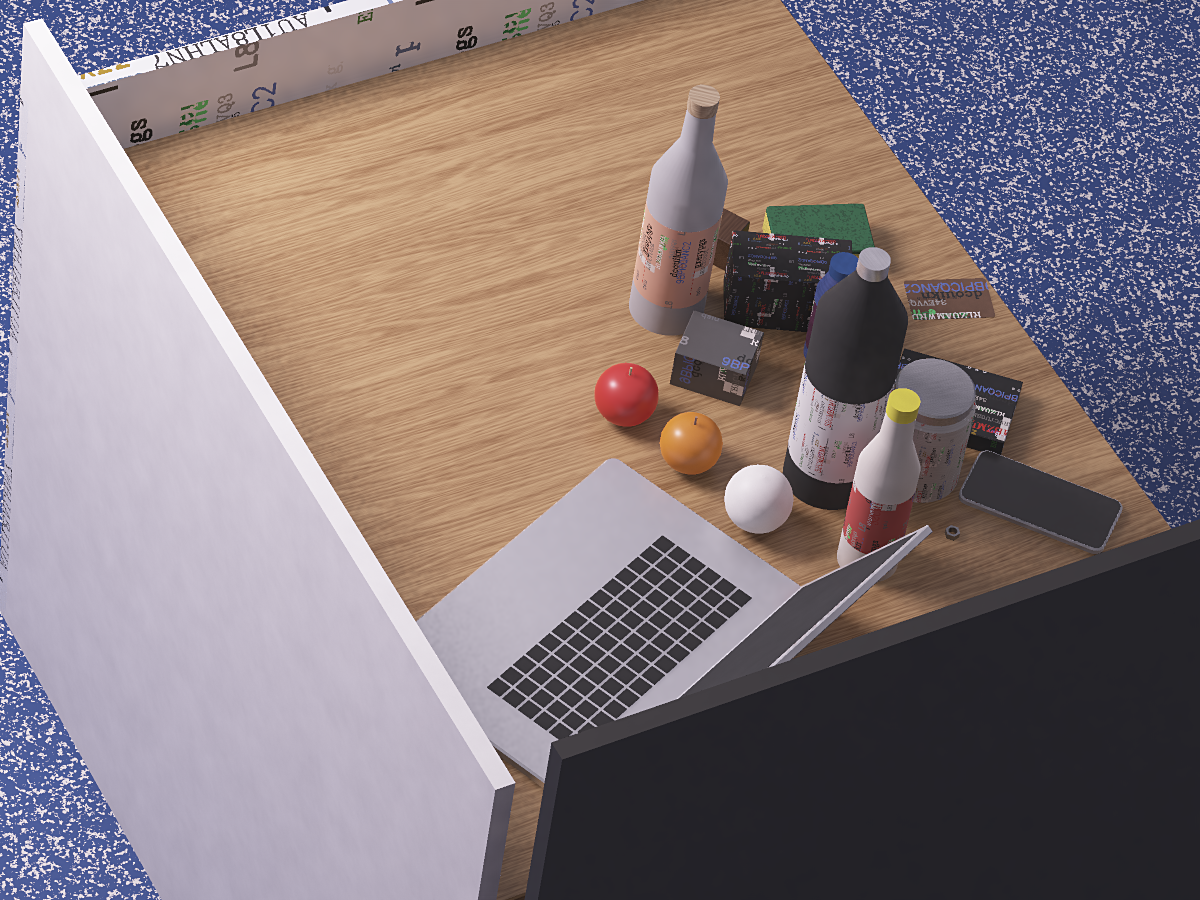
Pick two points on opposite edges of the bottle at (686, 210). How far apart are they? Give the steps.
Physical span ≈ 7.4 cm
Edges: (646, 203), (721, 216)
Span in the image = √((721 − 646)² + (216 − 203)²) = 76 px
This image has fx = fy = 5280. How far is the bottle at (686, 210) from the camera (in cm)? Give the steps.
Distance = focal length × physical span ÷ span in the image = 5280 × 7.4 ÷ 76 = 514.1 cm
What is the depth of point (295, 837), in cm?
515.9
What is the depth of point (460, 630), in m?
4.981
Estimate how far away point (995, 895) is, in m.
5.011
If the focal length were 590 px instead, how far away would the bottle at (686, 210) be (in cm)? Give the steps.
Distance = focal length × physical span ÷ span in the image = 590 × 7.4 ÷ 76 = 57.4 cm
